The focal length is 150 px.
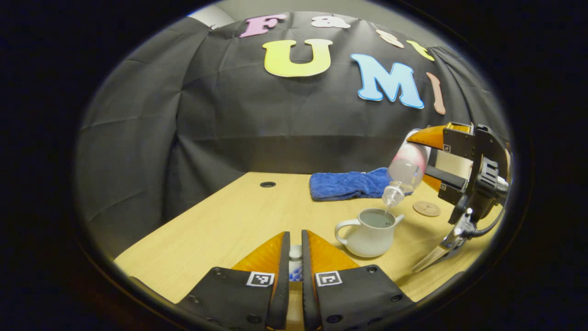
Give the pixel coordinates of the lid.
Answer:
[295, 252]

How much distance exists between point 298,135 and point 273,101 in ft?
0.666

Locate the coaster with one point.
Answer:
[426,208]

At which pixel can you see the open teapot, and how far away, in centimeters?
(367, 235), 17.2 centimeters

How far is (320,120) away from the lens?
0.582 metres

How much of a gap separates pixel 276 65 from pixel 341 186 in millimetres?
645

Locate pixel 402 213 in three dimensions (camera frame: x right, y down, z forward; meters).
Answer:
(0.282, 0.128, 0.296)

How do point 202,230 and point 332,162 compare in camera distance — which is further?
point 332,162

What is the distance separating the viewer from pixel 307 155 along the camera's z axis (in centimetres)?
63.6

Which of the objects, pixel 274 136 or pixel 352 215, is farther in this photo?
pixel 274 136

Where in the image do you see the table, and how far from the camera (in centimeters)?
[220, 220], 28.0 centimeters

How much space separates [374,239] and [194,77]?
0.998 meters

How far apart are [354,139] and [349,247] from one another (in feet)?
1.715

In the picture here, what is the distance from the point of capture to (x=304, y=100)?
564mm

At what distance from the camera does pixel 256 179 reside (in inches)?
23.88

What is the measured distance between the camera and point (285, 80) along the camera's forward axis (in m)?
0.537

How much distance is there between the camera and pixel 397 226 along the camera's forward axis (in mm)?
245

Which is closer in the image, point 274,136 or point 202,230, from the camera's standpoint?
point 202,230

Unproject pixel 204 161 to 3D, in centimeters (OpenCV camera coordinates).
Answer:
(-45.8, -5.1, 64.9)

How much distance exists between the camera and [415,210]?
0.287m

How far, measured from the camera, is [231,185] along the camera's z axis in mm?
515
